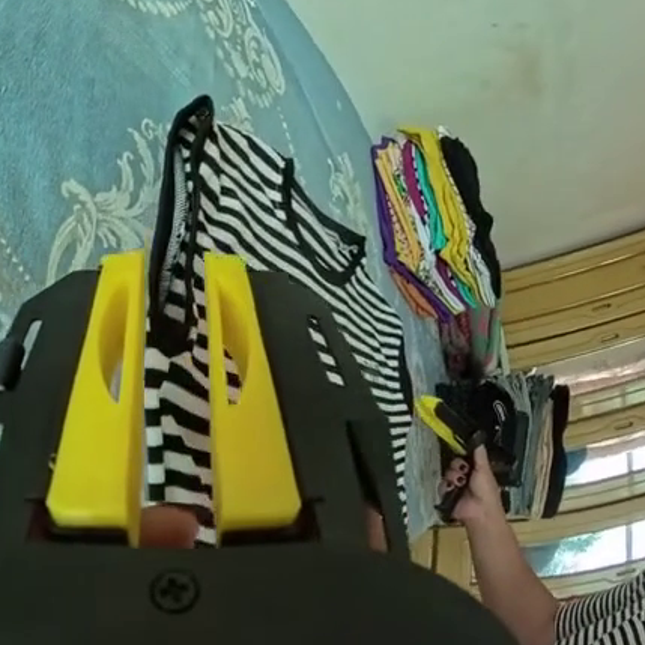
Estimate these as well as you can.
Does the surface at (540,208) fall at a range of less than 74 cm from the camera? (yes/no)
no
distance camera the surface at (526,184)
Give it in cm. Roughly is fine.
155 cm
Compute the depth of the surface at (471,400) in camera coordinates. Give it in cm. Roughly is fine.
133 cm
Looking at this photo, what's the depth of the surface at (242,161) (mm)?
403 mm
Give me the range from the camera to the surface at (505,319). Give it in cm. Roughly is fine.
204 cm
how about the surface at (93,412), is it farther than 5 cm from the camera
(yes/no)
yes
